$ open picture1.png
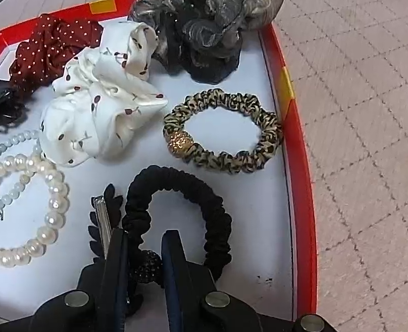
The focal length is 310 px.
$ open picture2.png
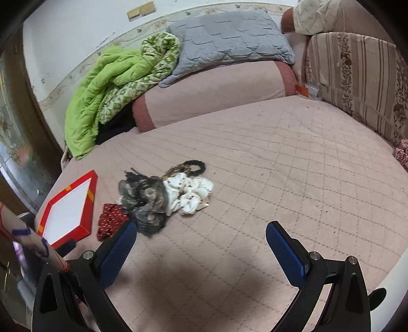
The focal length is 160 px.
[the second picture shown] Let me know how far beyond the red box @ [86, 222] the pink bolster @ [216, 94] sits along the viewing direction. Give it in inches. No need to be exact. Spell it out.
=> thirteen inches
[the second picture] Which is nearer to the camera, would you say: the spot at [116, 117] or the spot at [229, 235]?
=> the spot at [229, 235]
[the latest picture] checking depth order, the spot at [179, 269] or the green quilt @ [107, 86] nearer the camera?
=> the spot at [179, 269]
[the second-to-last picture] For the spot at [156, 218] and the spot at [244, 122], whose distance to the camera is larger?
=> the spot at [244, 122]
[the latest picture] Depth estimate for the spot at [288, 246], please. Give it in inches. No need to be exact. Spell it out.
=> three inches
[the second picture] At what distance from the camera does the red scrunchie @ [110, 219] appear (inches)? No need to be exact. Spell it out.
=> nine inches
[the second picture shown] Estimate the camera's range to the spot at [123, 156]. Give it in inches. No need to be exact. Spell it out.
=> twenty inches
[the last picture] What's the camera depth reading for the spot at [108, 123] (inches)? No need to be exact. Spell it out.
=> twenty-seven inches
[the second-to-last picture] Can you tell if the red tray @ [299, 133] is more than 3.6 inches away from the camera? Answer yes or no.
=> yes
